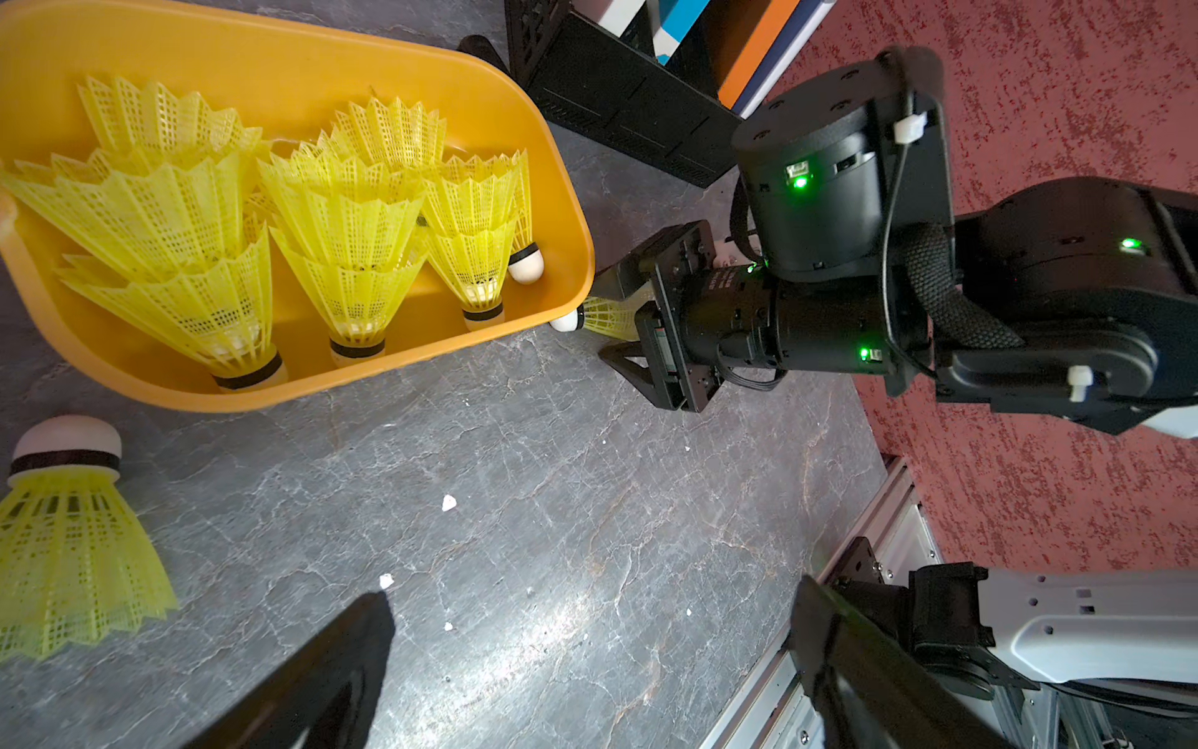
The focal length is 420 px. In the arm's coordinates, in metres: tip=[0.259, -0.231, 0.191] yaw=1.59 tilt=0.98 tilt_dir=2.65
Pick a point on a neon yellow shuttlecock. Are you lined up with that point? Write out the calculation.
Neon yellow shuttlecock: pixel (393, 133)
Spot straight below the gripper: (404, 564)
Offset right in the picture ≈ -0.047 m
Offset up in the picture ≈ 0.210 m
Picture right, in the arm's axes = (cos(yaw), sin(yaw)) = (cos(1.59), sin(1.59)) = (-0.019, 1.000)
Picture up, in the arm's axes = (-sin(yaw), cos(yaw)) = (-1.000, -0.019)
Move = offset right · picture right + offset up · picture up = -0.047 · (-0.019, 1.000) + 0.210 · (-1.000, -0.019) = (-0.209, -0.051) m
Goal = tip + move = (0.259, -0.231) + (-0.209, -0.051) = (0.050, -0.282) m
Distance to move = √((-0.209)² + (-0.051)²) = 0.215 m
Lined up (within 0.02 m)? 0.215 ≥ 0.02, so no
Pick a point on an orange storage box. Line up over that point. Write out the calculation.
Orange storage box: pixel (276, 68)
Spot straight below the gripper: (404, 564)
Offset right in the picture ≈ -0.102 m
Offset up in the picture ≈ 0.220 m
Picture right, in the arm's axes = (cos(yaw), sin(yaw)) = (cos(1.59), sin(1.59)) = (-0.019, 1.000)
Picture up, in the arm's axes = (-sin(yaw), cos(yaw)) = (-1.000, -0.019)
Move = offset right · picture right + offset up · picture up = -0.102 · (-0.019, 1.000) + 0.220 · (-1.000, -0.019) = (-0.218, -0.106) m
Goal = tip + move = (0.259, -0.231) + (-0.218, -0.106) = (0.041, -0.337) m
Distance to move = √((-0.218)² + (-0.106)²) = 0.242 m
Already lined up (within 0.02 m)? 0.242 ≥ 0.02, so no
